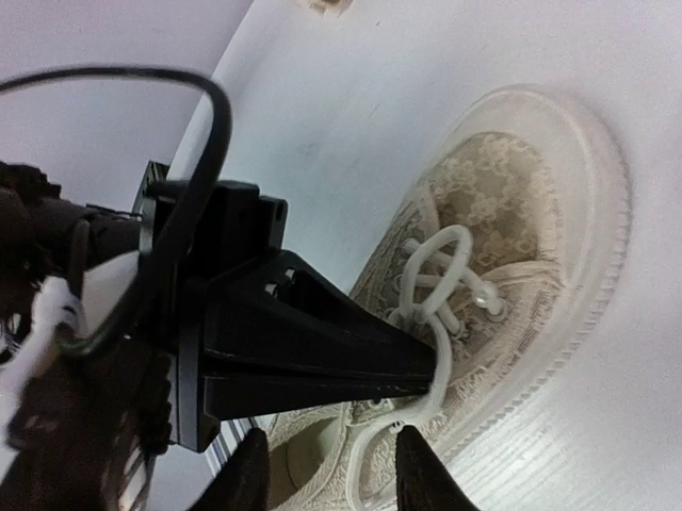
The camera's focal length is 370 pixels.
[request] Not the pixel distance, the real one: how far is the surface at (x=364, y=66) from the surface at (x=571, y=462)? Round it.
[reply] 29cm
[request] what is distance of the surface at (x=571, y=462) to the camera
Round it.
[reply] 12cm
[request] Which has more distance from the camera: the surface at (x=271, y=108) or the surface at (x=314, y=122)?
[reply] the surface at (x=271, y=108)
[request] Estimate the camera's range to the surface at (x=522, y=159). Round it.
[reply] 12cm
[request] More than 20cm between the camera and the surface at (x=364, y=66)? True or false?
[reply] true
